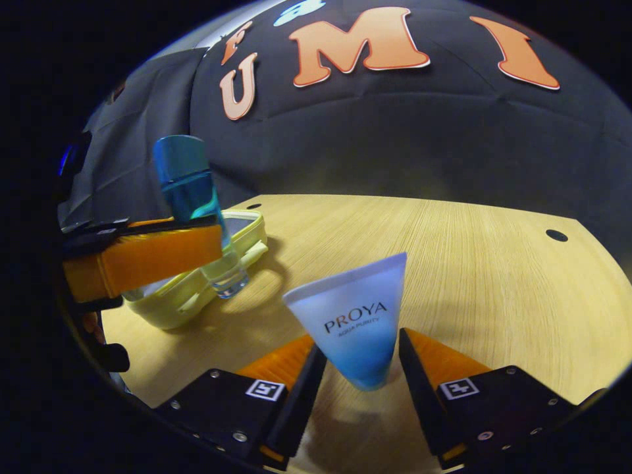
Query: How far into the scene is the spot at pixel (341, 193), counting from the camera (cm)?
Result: ~61.7 cm
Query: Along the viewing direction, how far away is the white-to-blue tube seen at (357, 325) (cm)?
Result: ~9.0 cm
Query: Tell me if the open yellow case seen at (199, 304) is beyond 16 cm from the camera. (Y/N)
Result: Y
